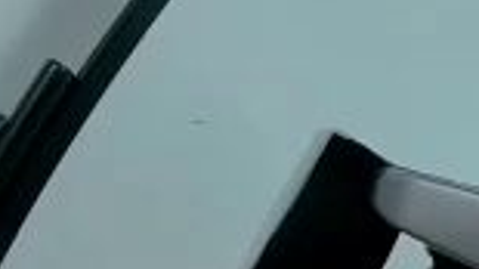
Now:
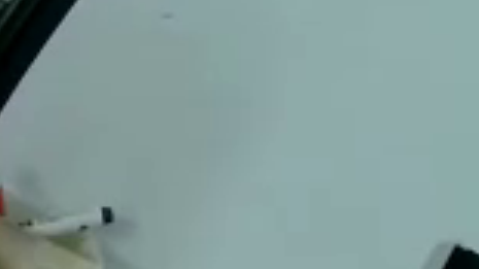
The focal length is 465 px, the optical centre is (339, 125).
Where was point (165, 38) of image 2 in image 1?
[195, 146]
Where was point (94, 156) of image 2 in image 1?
out of view
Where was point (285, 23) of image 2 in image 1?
[325, 114]
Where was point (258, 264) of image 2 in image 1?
out of view
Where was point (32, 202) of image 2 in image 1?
out of view
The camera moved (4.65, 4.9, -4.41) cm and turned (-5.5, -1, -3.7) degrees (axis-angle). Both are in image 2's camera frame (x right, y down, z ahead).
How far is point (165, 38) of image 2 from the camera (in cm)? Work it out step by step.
In image 1: (195, 146)
Lens distortion: too large to triangulate
Estimated depth ≈ 36.5 cm
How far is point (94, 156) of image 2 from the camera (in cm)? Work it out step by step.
In image 1: out of view, so can't triangulate
Estimated depth ≈ 35.0 cm
